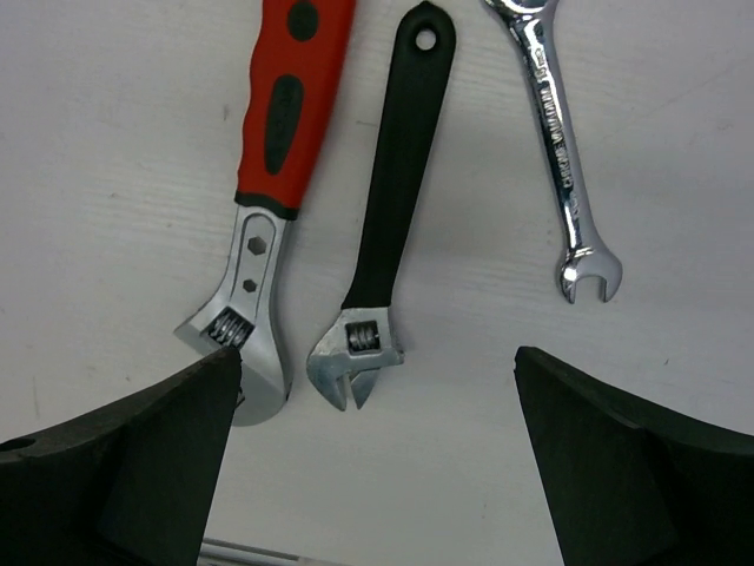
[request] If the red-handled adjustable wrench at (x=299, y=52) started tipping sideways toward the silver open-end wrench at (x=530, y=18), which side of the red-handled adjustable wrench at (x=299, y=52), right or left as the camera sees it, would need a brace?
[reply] right
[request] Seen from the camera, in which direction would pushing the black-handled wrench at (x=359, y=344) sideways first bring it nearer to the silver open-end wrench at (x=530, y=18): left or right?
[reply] right
